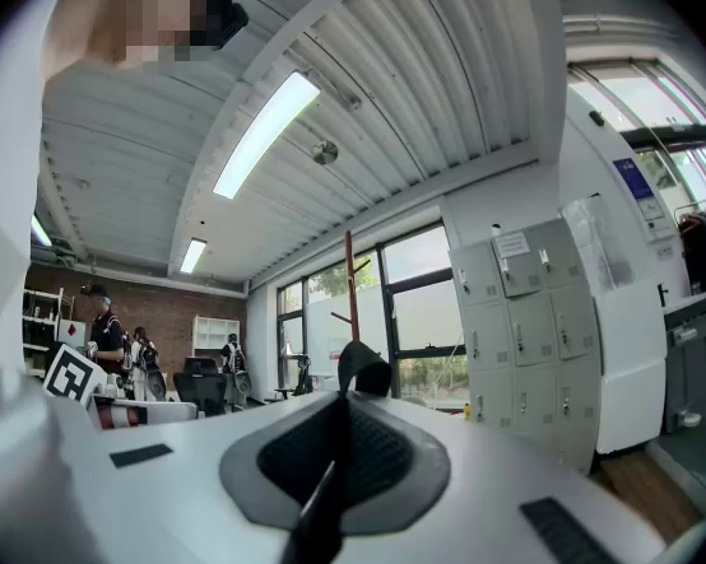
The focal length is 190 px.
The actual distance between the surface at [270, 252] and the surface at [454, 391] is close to 11.4 feet.
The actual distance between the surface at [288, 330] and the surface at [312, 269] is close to 4.6 feet.
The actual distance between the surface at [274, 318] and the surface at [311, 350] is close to 4.1 feet.
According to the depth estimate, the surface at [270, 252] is 10.8 feet from the camera.
